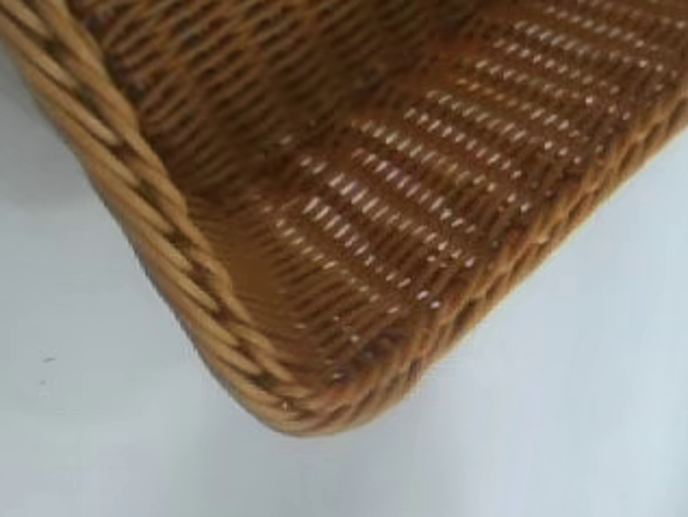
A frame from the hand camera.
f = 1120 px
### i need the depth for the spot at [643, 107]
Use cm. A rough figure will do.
Maybe 34 cm.

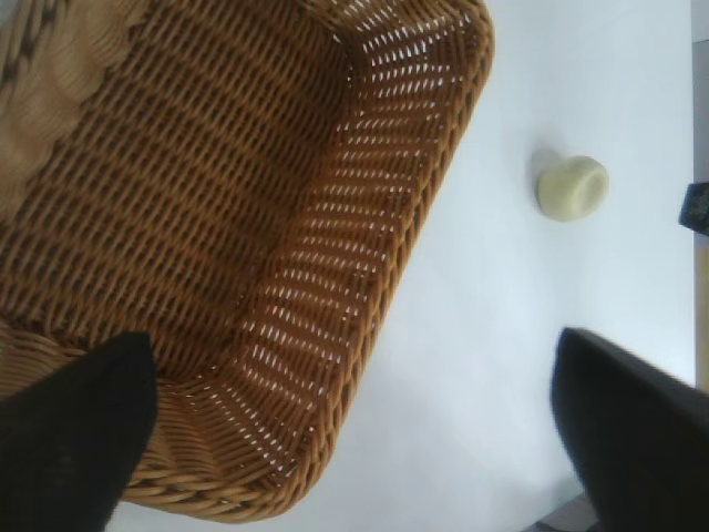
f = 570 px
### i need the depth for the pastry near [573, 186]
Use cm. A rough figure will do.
Maybe 47 cm.

